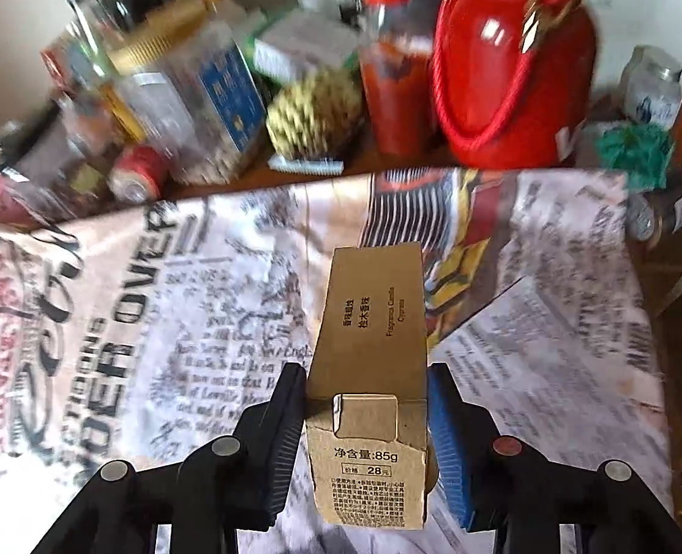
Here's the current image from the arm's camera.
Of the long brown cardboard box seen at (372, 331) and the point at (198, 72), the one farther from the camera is the point at (198, 72).
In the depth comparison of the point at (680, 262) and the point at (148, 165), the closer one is the point at (148, 165).
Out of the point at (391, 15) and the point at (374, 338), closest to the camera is the point at (374, 338).
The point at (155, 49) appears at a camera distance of 20.3 cm.
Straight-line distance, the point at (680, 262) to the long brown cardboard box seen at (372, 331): 57.4 cm.
